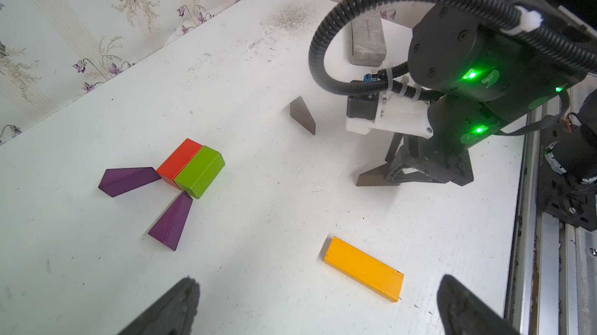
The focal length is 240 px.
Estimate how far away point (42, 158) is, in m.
0.35
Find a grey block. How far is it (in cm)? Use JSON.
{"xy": [368, 51], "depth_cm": 48.9}
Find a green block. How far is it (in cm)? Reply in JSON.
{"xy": [198, 173], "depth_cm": 32.1}
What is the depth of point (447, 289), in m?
0.09
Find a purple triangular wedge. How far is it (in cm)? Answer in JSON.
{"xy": [167, 230], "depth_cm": 28.1}
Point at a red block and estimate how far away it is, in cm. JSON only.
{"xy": [188, 148], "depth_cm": 34.2}
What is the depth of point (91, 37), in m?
0.44
